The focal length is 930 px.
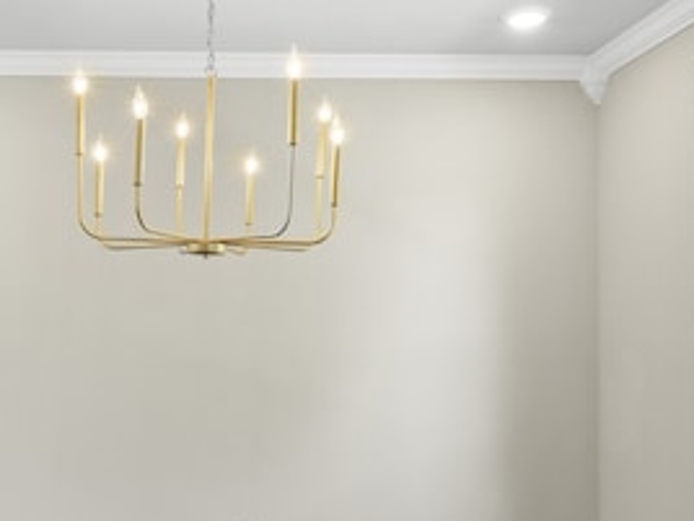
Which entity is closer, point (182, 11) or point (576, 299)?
point (182, 11)

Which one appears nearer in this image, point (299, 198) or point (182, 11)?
point (182, 11)

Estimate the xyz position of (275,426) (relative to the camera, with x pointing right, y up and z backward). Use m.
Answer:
(-0.32, -0.73, -4.05)

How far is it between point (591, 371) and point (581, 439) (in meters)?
0.30

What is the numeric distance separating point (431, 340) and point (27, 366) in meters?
1.78

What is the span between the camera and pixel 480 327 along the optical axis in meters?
4.23

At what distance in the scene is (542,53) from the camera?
427 centimetres

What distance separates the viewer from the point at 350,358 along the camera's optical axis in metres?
4.13

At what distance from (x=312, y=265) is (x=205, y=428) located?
0.86 meters

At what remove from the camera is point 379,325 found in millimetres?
4163

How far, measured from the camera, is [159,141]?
4.05m

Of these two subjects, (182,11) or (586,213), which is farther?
(586,213)

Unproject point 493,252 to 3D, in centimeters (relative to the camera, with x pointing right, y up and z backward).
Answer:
(63, 3, -427)

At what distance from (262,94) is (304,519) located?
74.1 inches

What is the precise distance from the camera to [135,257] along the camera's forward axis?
4005mm

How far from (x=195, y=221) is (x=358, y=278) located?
2.51 ft

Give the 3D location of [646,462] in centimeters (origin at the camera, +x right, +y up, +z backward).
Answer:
(117, -81, -387)

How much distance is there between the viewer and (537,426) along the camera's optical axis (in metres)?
4.24

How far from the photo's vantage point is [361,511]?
161 inches

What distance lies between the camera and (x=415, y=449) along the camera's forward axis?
414 centimetres

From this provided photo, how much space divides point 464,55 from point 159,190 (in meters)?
1.46
